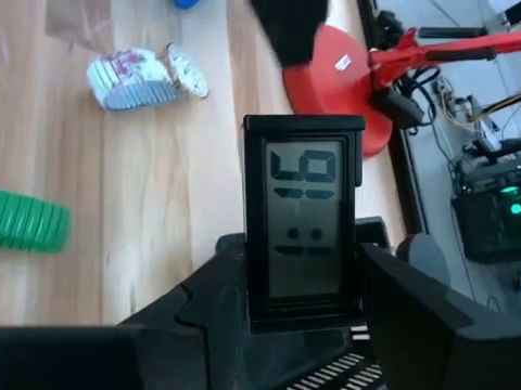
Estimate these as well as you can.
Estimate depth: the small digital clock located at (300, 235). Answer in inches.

It's roughly 4.0 inches from the lens.

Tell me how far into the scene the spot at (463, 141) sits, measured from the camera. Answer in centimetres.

It's roughly 322.5 centimetres from the lens.

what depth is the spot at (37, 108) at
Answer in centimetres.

19.3 centimetres or so.

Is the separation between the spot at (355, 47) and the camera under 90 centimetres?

yes

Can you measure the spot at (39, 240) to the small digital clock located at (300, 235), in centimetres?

roughly 11.5 centimetres

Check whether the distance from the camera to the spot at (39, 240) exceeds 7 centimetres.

yes

